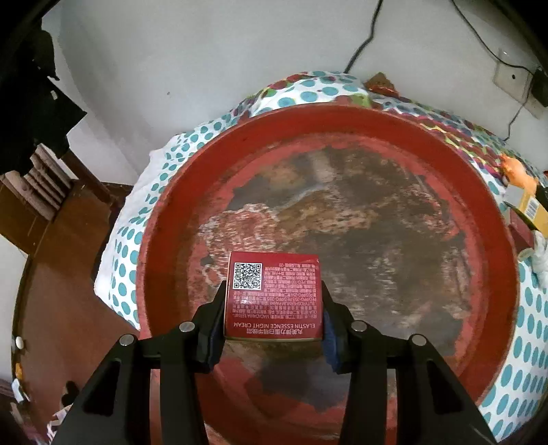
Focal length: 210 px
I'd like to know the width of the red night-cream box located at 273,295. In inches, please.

Looks like 1.7 in.

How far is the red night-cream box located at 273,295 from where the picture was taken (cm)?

Close to 9.1 cm.

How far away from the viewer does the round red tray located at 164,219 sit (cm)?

Its depth is about 15.6 cm.

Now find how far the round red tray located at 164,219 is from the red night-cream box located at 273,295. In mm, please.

Around 116 mm.

